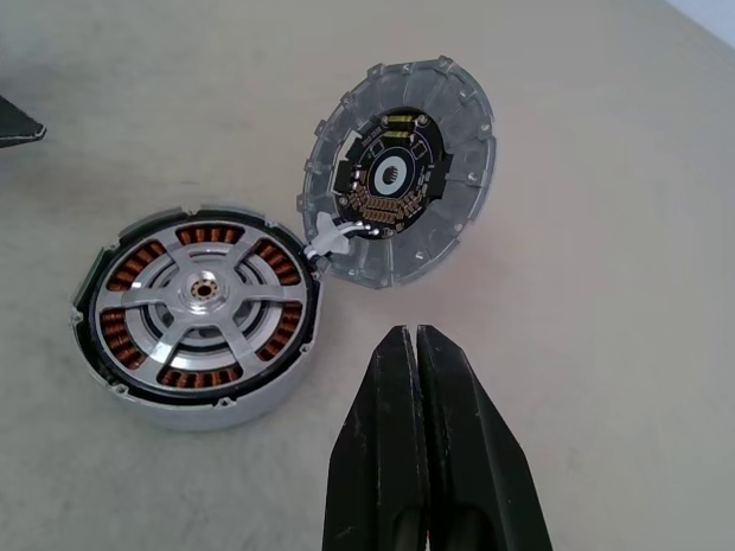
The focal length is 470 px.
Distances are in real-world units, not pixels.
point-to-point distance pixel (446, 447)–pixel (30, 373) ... 0.180m
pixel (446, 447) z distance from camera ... 0.066m
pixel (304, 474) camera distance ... 0.174m
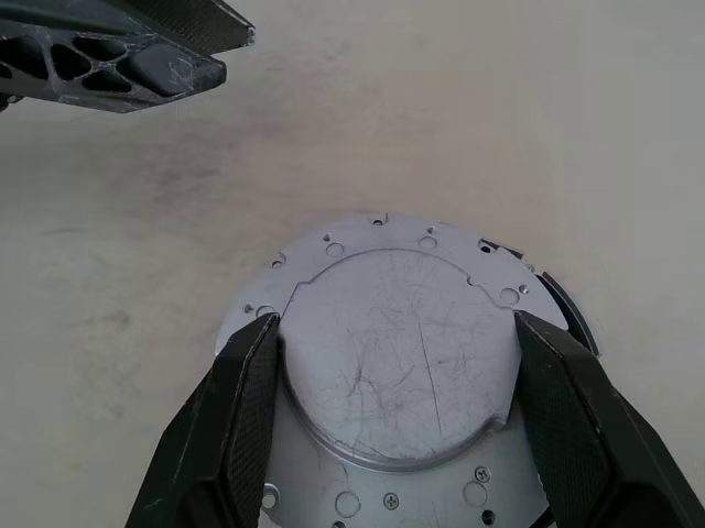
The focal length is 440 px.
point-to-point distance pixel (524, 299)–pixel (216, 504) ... 0.081m
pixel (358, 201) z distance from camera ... 0.177m
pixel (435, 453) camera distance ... 0.084m
